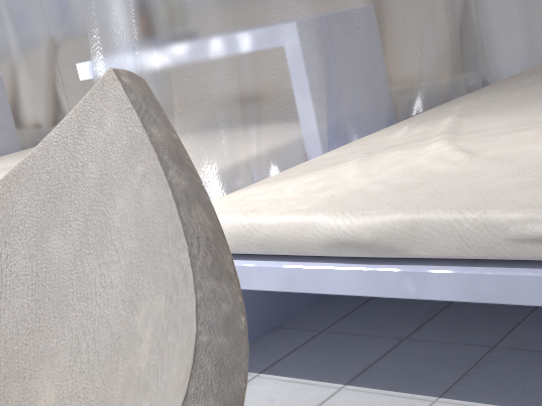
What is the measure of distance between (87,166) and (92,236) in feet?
0.29

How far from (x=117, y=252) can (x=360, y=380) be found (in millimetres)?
1073

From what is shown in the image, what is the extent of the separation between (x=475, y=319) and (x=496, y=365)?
263mm

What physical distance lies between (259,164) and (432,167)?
0.70 m

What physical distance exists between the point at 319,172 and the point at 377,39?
87 cm

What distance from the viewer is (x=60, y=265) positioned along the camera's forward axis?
1027 mm

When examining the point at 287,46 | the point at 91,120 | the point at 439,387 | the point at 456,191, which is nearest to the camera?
the point at 91,120

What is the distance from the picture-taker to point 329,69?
8.43 ft

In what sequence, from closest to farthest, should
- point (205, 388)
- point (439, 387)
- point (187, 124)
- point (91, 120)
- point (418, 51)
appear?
1. point (205, 388)
2. point (91, 120)
3. point (439, 387)
4. point (187, 124)
5. point (418, 51)

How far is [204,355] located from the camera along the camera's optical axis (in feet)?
2.29

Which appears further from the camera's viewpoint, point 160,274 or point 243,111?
point 243,111

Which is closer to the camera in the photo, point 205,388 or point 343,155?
point 205,388

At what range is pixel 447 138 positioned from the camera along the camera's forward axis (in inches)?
82.0

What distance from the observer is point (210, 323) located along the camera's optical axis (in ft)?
2.39

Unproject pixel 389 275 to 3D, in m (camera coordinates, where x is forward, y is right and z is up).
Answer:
(1.60, 0.21, -0.13)

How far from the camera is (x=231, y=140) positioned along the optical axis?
226 cm

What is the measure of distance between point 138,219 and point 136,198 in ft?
0.08

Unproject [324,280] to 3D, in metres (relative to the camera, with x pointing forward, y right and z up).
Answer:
(1.71, 0.10, -0.15)

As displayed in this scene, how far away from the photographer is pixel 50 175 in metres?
1.08

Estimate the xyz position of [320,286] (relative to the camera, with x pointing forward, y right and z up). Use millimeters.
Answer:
(1721, 95, -159)

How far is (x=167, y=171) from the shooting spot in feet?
2.96

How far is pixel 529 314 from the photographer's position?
2.04 metres

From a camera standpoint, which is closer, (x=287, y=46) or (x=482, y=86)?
(x=287, y=46)
